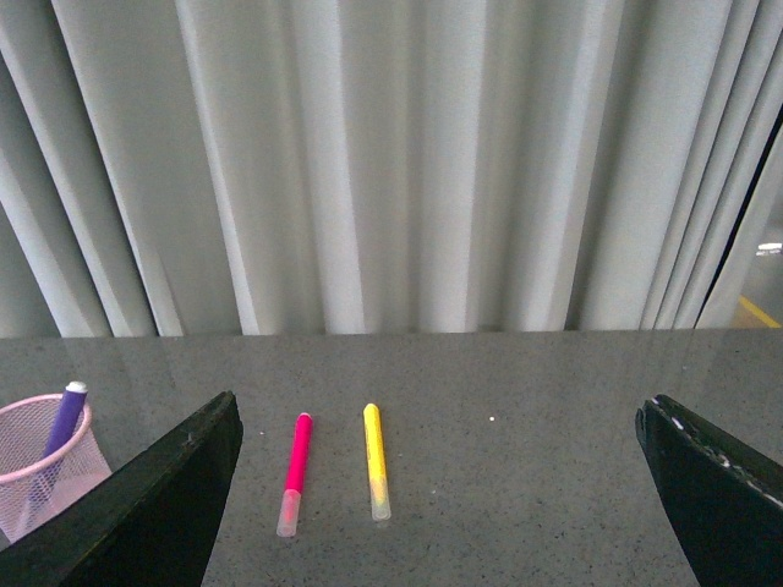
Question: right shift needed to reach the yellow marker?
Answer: No.

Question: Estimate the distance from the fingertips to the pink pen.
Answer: 38.2 cm.

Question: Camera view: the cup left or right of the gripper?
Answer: Left.

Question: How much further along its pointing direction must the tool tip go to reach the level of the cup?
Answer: 15.0 cm.

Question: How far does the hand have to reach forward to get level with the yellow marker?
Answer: 24.3 cm.

